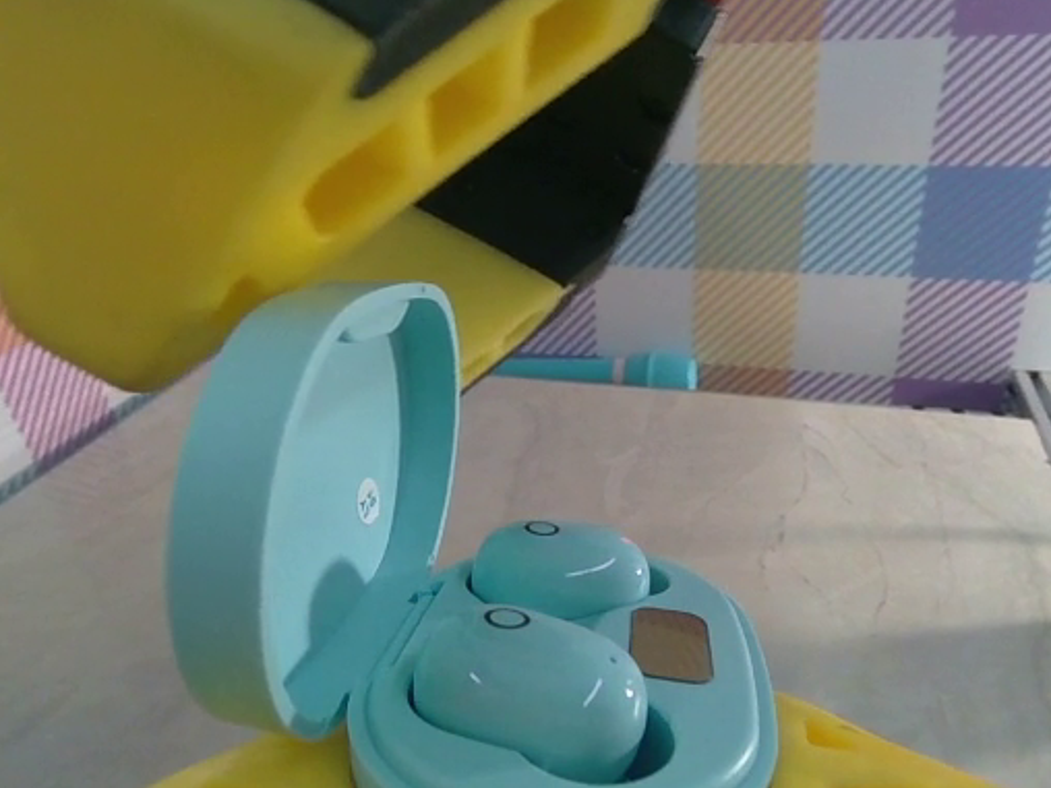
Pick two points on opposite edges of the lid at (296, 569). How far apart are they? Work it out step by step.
Real size: about 3.7 cm
Opposite edges: (265, 726), (353, 286)
Apparent size = sqrt((353 - 265)^2 + (726 - 286)^2) = 449 px
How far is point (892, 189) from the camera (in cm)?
62.7
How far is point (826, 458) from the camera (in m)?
0.567
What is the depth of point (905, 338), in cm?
67.9
